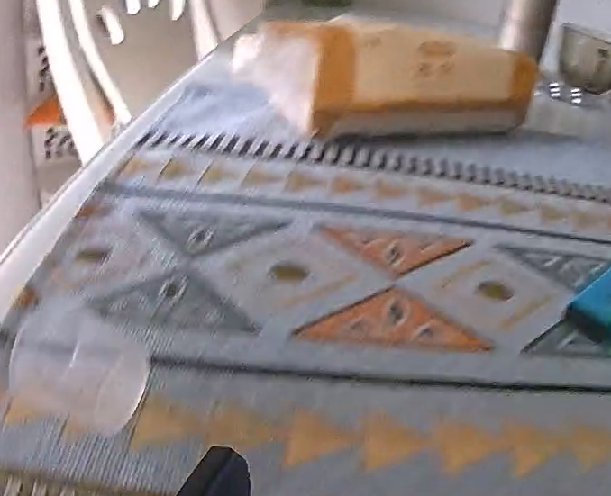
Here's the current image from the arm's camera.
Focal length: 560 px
Distance of point (402, 349) from the lens? (in cm)
Answer: 22.0
Find the depth of point (353, 204). (in cm)
Answer: 31.8
Can you tell how much farther the camera is from point (19, 60) than from point (192, 121)? (in cm)
Answer: 58.4
In terms of distance to the camera, which is greater: point (423, 231) or point (282, 95)?
Answer: point (282, 95)
